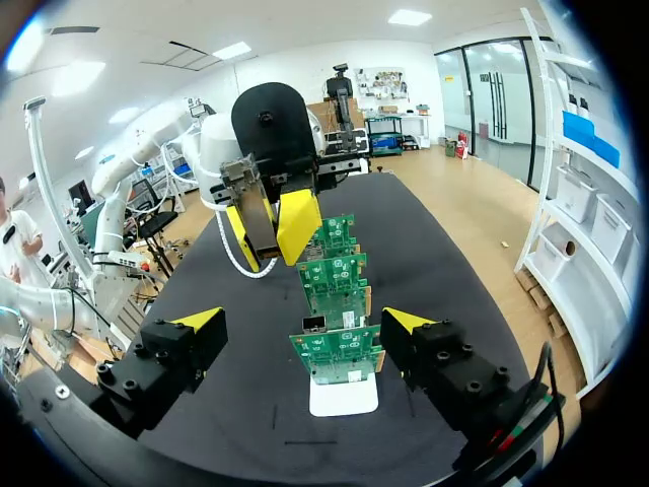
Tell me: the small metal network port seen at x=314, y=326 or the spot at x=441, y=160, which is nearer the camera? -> the small metal network port seen at x=314, y=326
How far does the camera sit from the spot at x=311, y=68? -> 291 centimetres
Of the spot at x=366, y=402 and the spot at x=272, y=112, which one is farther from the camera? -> the spot at x=366, y=402
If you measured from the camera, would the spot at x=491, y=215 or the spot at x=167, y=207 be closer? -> the spot at x=491, y=215
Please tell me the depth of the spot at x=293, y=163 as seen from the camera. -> 17 centimetres
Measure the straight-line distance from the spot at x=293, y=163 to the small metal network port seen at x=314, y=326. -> 12 centimetres
